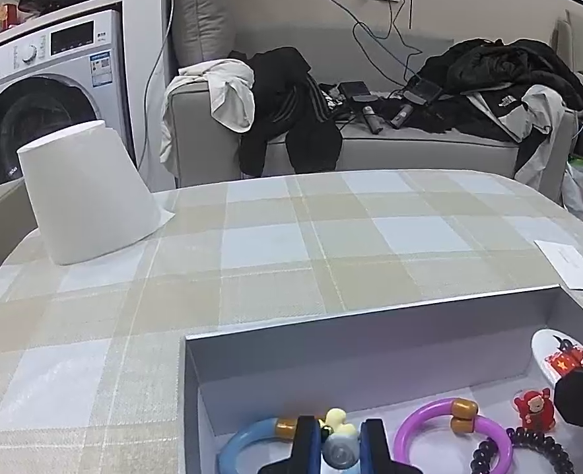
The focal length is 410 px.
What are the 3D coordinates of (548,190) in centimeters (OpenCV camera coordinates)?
(90.7, -21.7, 125.7)

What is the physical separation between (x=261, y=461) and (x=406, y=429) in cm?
6.8

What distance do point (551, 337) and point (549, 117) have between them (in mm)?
1325

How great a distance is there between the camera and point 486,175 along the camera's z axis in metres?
0.55

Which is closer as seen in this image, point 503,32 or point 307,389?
point 307,389

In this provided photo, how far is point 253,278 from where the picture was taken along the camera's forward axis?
1.000ft

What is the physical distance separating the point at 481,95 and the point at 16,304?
1.44 m

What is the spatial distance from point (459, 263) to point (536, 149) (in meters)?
1.16

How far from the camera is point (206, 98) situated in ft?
3.35

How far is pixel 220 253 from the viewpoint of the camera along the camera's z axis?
1.123 ft

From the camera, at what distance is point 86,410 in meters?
0.19

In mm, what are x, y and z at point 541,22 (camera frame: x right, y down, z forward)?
(1239, -1245, 1659)

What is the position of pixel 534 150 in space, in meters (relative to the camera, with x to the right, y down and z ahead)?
(0.801, -0.338, 1.193)

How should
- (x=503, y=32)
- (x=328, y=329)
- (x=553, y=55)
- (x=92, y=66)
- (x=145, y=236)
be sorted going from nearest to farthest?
(x=328, y=329) → (x=145, y=236) → (x=92, y=66) → (x=553, y=55) → (x=503, y=32)

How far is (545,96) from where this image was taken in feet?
3.67

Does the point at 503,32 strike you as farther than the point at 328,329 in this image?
Yes

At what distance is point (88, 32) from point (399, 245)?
1210 mm

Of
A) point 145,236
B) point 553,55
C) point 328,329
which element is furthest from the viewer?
point 553,55

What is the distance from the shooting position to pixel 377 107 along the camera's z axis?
4.021ft

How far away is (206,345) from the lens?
14.9cm

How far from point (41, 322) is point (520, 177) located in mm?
1400

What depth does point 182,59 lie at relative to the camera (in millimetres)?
1285

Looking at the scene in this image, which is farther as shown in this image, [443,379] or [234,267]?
[234,267]
